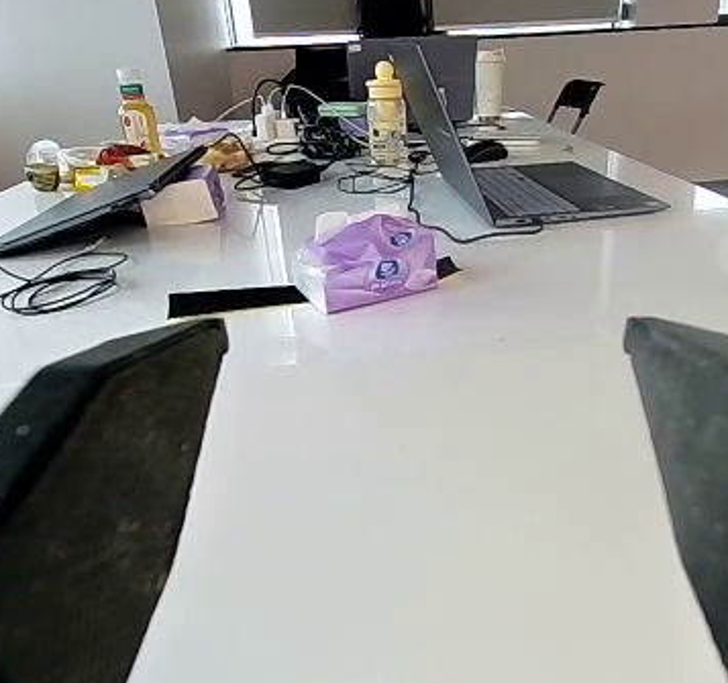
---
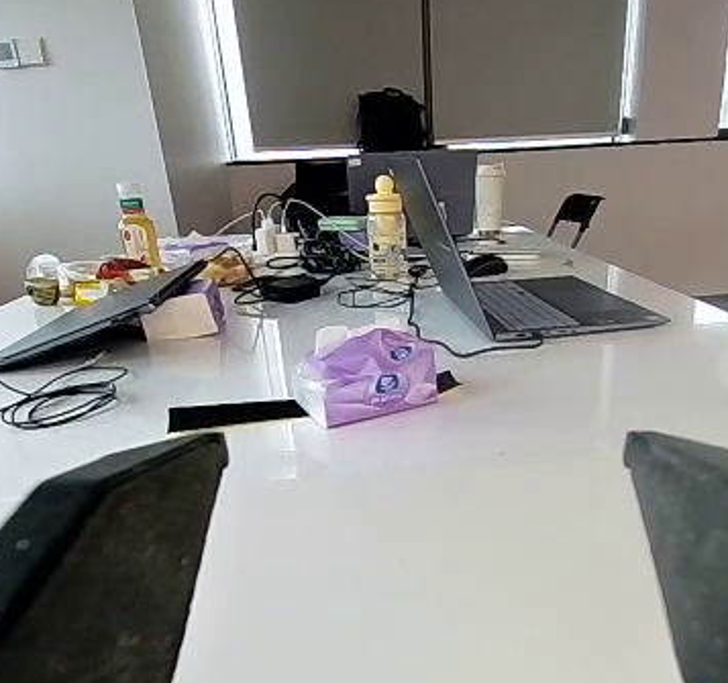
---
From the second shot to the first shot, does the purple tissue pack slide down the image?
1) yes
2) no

2)

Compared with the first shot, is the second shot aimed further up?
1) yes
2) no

1)

